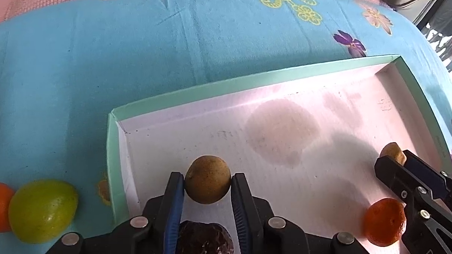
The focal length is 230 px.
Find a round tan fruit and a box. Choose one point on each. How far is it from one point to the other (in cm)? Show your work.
Round tan fruit: at (207, 179), depth ≈ 10.9 cm
Box: at (113, 154), depth ≈ 11.6 cm
Difference in the image plane ≈ 5.2 cm
Depth difference = 11.6 - 10.9 = 0.7 cm
Total distance = √(difference in the image plane² + depth difference²) = √(5.2² + 0.7²) = 5.2 cm
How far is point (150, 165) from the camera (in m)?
0.141
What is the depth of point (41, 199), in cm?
10.1
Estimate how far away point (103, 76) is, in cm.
16.9
